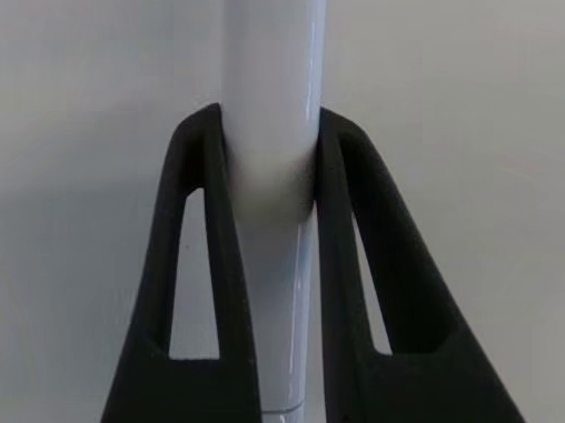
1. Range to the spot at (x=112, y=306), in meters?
0.164 m.
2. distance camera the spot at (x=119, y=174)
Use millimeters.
153 mm.
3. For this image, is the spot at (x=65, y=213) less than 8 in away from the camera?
Yes.
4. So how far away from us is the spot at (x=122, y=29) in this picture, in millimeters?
143 mm.
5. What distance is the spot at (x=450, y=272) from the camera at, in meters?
0.169 m.
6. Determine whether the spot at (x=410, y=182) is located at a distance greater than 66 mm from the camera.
Yes.
